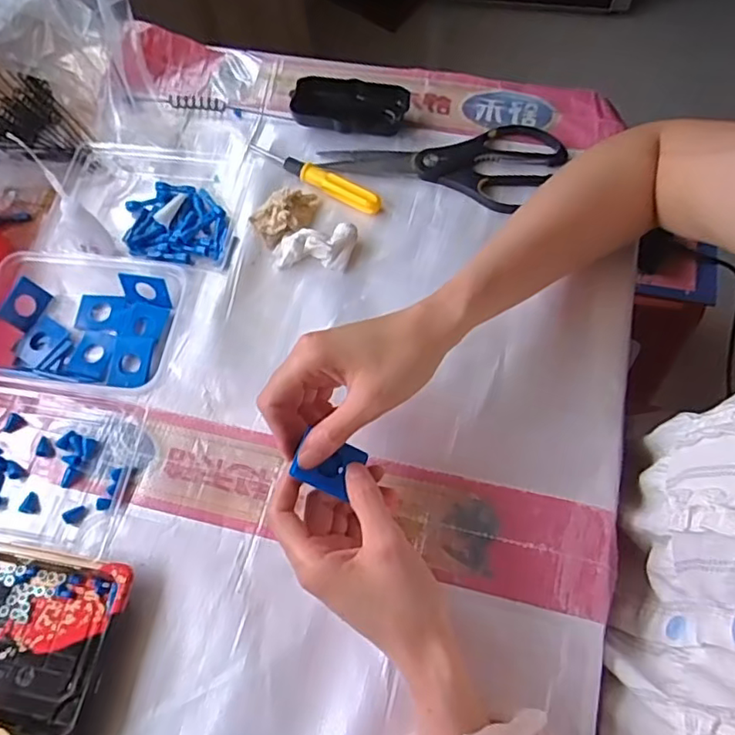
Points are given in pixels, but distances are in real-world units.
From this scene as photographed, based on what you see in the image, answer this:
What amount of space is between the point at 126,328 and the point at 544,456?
0.357 m

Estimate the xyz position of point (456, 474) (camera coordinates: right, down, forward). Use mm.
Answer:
(65, 79, 437)

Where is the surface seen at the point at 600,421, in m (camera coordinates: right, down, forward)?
(0.177, 0.041, 0.452)

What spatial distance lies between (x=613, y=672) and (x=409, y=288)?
320mm

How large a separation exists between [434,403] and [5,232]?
1.490 ft

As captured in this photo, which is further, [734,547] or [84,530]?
[84,530]

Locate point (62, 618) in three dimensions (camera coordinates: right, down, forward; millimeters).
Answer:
(-213, 175, 414)

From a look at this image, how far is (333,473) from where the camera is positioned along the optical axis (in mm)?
380

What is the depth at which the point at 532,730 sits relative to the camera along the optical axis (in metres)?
0.322

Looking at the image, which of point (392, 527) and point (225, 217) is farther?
point (225, 217)

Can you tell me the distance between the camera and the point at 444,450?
17.59 inches

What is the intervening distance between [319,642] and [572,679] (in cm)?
16.7

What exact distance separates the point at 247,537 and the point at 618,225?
364 millimetres

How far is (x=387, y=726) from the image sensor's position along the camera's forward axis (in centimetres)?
37.0

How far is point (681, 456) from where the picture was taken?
0.379 meters

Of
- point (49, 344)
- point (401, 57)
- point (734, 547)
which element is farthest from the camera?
point (401, 57)

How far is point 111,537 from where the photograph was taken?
0.437 metres

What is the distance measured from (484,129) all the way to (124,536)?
1.574ft

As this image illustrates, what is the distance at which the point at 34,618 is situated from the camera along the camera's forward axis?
416mm

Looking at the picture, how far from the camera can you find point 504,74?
2.093 m

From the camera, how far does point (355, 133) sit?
1.872 feet

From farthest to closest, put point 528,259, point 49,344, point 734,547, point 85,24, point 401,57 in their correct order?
point 401,57 > point 85,24 > point 49,344 > point 528,259 > point 734,547

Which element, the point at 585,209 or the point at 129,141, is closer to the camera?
the point at 585,209
